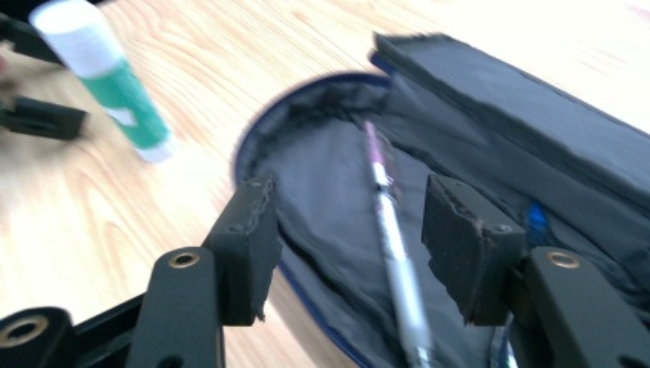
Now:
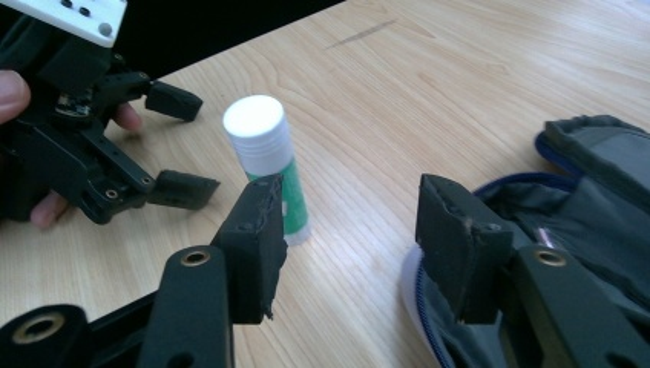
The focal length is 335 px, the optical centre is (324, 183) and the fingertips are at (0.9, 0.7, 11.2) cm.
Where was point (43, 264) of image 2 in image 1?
out of view
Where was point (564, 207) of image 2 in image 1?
[389, 105]
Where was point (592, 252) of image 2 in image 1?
[409, 138]
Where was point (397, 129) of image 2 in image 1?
[267, 59]
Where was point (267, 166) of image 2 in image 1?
[91, 67]
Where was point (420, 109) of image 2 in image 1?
[291, 42]
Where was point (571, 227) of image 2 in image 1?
[397, 122]
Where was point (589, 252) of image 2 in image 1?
[406, 137]
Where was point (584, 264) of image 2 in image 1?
[398, 146]
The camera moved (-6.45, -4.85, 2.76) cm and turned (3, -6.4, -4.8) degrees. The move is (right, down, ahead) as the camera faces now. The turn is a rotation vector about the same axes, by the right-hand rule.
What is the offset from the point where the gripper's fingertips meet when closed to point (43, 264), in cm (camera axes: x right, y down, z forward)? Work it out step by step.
Same point in image 1: out of view, so can't triangulate
Estimated depth ≈ 21.6 cm
Right of the camera ≈ -18.3 cm
Down from the camera ≈ 5.3 cm
Offset = (right, down, depth) − fingertips = (-18.3, 5.3, 21.6) − (0.9, 0.7, 11.2) = (-19.2, 4.6, 10.4) cm
Would closing now pinch that exact spot? no
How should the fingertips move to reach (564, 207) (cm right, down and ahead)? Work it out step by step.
Same point in image 1: (389, 105)
Lens distortion: small
Without the rotation = (389, 105) rotated by (-3, 6.4, 4.8) degrees = (434, 129)
Disparity in x = 434 − 564 = -130 px
Pixels from centre = 434 − 324 = 110 px
Depth = (focal length × move right − pixels from centre × move ahead) ÷ disparity = (335 × (-6.45) − 110 × 2.76) ÷ (-130) = (-2160.75 − 303.6) ÷ (-130) = -2464.35 ÷ (-130) = 19.0 cm
Right of the camera ≈ 13.8 cm
Down from the camera ≈ 1.4 cm
Offset = (right, down, depth) − fingertips = (13.8, 1.4, 19.0) − (0.9, 0.7, 11.2) = (12.9, 0.7, 7.8) cm
Would closing now pinch that exact spot? no
